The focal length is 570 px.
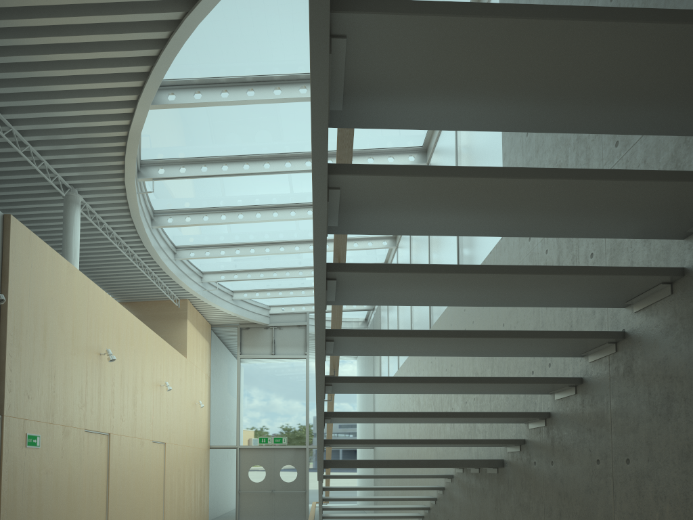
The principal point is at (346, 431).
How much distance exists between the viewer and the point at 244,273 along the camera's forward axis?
13343 mm

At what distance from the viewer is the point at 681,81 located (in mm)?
1671

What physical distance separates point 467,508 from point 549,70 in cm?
479

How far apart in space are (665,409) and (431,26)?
188 cm

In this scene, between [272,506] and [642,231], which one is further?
[272,506]

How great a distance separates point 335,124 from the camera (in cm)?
188

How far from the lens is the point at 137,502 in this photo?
991cm

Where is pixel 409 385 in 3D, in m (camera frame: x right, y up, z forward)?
(0.38, 0.28, 3.42)

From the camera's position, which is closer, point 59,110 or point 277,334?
point 59,110

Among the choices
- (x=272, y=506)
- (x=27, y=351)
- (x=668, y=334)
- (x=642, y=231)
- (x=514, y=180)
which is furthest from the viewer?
(x=272, y=506)

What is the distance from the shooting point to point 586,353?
3.24m

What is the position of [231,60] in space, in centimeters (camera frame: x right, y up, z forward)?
(-124, 400, 619)

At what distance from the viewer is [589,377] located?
3.28m

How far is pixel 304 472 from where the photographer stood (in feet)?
54.3

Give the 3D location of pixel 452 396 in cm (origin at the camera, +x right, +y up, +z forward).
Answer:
(124, 42, 671)

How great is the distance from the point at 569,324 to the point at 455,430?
122 inches

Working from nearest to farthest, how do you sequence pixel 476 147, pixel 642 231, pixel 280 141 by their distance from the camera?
pixel 642 231 → pixel 476 147 → pixel 280 141

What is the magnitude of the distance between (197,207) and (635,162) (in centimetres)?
838

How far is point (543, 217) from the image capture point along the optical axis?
222 centimetres

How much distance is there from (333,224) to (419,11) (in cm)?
90

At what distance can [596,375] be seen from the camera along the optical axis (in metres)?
3.20

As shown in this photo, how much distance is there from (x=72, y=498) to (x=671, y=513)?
6.90m

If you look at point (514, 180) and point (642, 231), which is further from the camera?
point (642, 231)
